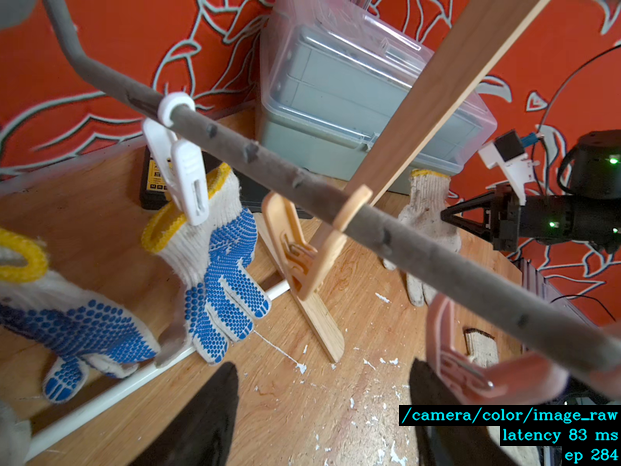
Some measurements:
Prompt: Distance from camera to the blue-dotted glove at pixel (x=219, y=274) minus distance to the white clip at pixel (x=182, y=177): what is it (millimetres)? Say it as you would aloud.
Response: Eighty-seven millimetres

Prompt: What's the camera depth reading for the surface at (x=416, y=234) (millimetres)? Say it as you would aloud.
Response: Ninety millimetres

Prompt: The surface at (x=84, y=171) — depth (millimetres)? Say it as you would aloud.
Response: Three hundred thirty-five millimetres

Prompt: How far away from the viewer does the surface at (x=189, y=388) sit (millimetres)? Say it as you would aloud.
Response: Two hundred seventy-four millimetres

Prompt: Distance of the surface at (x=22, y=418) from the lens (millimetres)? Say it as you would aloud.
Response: Two hundred twenty-four millimetres

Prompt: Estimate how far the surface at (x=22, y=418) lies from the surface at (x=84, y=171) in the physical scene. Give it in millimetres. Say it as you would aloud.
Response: Two hundred forty-four millimetres

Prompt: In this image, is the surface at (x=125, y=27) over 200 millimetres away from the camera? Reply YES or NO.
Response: YES

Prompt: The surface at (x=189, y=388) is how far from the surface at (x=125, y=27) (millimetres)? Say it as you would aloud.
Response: Three hundred seventy-six millimetres

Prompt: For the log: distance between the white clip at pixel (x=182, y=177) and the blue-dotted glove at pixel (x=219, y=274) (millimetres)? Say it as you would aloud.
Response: One hundred seven millimetres

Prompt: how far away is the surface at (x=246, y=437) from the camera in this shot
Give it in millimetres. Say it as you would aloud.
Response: Two hundred seventy-three millimetres

